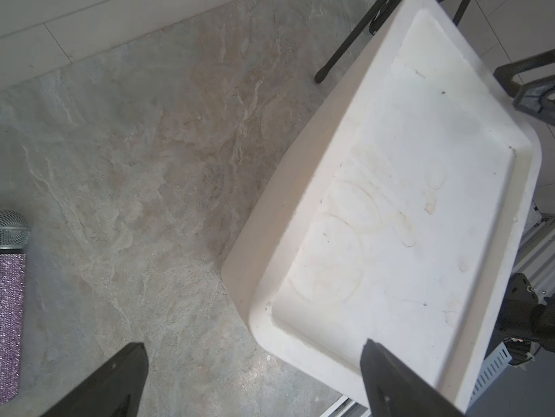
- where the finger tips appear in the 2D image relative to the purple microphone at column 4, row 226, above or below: below
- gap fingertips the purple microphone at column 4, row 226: 39 centimetres
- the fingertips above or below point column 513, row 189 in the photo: below
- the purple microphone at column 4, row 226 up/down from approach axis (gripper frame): down 6 centimetres
